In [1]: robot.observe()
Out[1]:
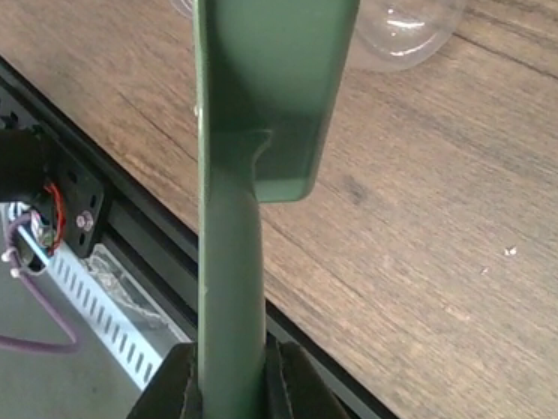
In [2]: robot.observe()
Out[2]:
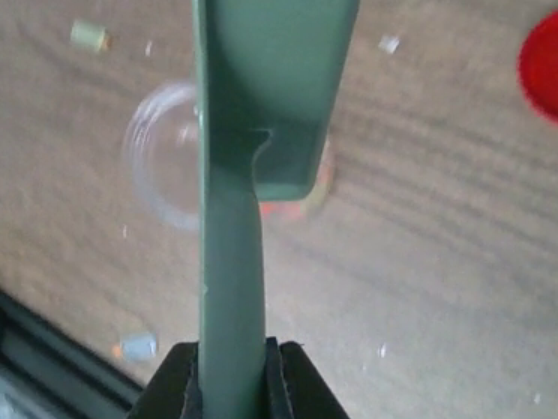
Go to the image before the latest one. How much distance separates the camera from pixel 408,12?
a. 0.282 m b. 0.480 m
a
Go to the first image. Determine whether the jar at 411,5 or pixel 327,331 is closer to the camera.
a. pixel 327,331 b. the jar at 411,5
b
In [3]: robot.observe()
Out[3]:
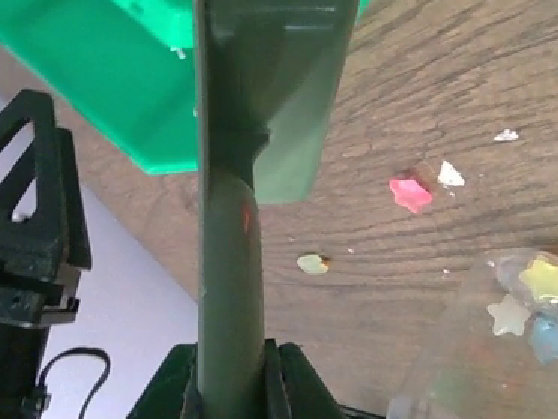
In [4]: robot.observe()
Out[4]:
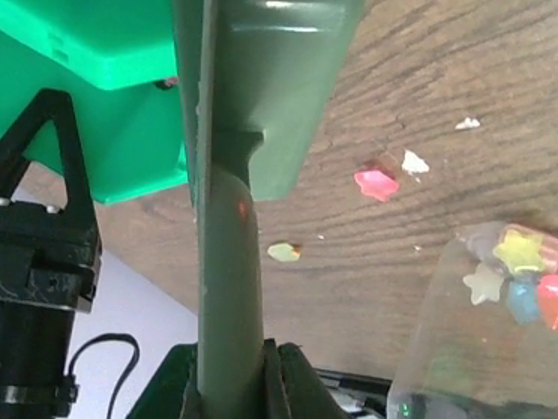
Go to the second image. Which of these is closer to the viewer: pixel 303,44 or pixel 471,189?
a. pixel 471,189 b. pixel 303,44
b
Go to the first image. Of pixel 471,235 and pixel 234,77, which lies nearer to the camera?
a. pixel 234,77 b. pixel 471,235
a
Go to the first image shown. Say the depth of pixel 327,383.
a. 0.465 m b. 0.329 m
b
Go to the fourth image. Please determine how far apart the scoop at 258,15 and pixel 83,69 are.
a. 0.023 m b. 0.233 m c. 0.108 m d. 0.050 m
c
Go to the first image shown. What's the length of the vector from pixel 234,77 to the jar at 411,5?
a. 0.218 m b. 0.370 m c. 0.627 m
a
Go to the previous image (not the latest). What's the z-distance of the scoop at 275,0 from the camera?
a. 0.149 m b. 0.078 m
b
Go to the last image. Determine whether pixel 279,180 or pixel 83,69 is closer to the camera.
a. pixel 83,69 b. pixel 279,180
b
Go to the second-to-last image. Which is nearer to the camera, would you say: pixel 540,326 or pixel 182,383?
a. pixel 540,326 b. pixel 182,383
b
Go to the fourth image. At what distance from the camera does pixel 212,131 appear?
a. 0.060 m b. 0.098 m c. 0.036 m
b
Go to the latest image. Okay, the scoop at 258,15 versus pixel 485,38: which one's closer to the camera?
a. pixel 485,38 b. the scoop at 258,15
b
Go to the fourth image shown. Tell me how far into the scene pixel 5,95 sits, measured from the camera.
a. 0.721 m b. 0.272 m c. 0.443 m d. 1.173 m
b
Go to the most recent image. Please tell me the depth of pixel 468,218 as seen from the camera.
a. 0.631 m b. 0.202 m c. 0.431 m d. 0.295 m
d
